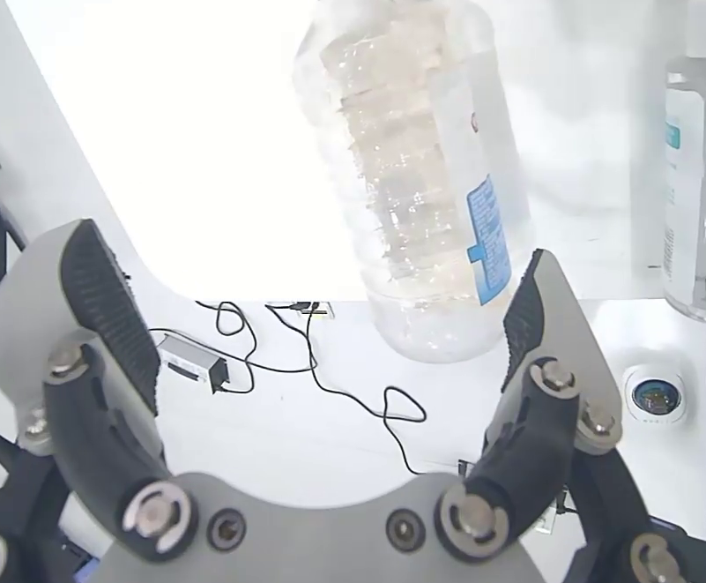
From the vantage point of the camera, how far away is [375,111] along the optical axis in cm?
17.4

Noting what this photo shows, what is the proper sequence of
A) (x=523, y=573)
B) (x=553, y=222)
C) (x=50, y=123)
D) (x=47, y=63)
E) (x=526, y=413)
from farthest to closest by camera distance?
(x=50, y=123) → (x=47, y=63) → (x=553, y=222) → (x=526, y=413) → (x=523, y=573)

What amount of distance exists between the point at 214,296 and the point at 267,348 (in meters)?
1.041

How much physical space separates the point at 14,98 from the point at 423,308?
1610 millimetres

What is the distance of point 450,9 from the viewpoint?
16.0 centimetres

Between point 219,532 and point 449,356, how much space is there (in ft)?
0.451

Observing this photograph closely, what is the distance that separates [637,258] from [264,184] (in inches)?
7.69

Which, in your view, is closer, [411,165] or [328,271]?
[411,165]

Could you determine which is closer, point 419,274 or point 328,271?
point 419,274

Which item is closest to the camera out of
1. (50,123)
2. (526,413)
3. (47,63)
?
(526,413)

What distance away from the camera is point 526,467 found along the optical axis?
7.6 centimetres

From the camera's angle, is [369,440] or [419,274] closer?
[419,274]

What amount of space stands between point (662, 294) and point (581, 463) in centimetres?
15.1

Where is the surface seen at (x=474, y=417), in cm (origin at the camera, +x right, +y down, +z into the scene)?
(31.6, 32.5, 116.7)

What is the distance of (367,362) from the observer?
1201 millimetres

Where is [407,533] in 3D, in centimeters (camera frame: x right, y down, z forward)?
(0.8, 3.4, 6.5)

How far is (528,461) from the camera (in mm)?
77

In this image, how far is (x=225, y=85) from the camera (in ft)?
0.709

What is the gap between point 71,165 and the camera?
48.59 inches

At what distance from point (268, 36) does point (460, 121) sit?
0.110m

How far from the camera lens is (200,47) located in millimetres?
207

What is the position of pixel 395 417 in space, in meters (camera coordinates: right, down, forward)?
(0.120, 0.360, 1.281)

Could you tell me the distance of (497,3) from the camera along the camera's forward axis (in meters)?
0.153
